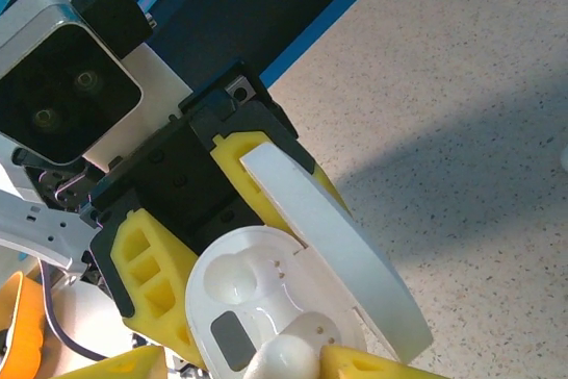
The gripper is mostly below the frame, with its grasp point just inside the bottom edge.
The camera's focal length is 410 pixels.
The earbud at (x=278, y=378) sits 1 centimeter from the gripper's fingertips.
